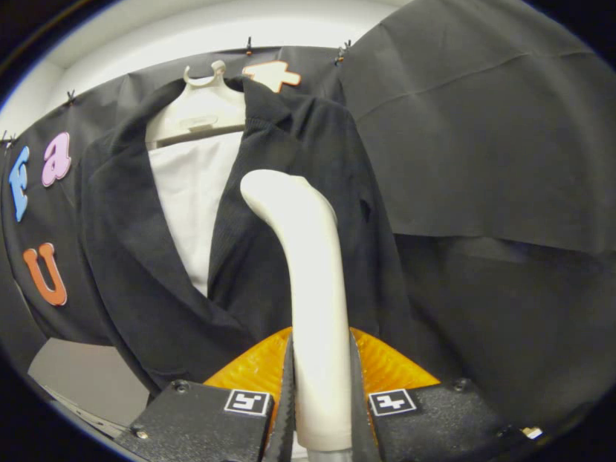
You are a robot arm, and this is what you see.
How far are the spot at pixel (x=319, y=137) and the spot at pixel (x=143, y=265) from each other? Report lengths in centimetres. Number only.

24.3

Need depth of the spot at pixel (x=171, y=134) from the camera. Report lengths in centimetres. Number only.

22.5

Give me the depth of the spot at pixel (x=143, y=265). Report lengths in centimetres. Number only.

18.1

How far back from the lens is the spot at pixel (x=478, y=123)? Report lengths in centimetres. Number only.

30.8

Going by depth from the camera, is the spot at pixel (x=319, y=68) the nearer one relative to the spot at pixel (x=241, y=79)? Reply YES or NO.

NO

